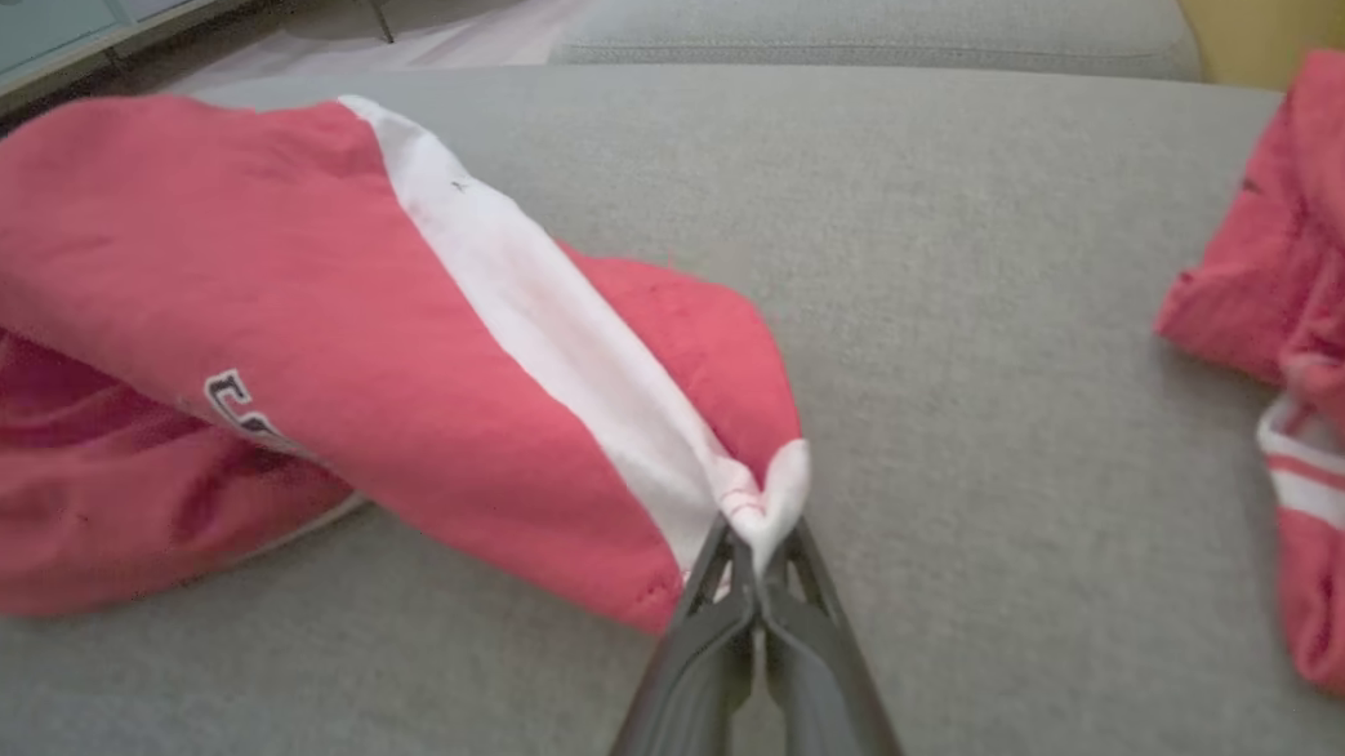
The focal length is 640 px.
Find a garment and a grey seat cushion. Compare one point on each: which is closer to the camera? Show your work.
Garment: pixel (261, 321), depth ≈ 14.3 cm
Grey seat cushion: pixel (1028, 12), depth ≈ 50.5 cm
Comparison: 14.3 < 50.5
Closer: garment
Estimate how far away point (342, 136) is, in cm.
20.7
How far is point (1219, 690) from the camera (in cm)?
11.8
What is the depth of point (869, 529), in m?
0.143
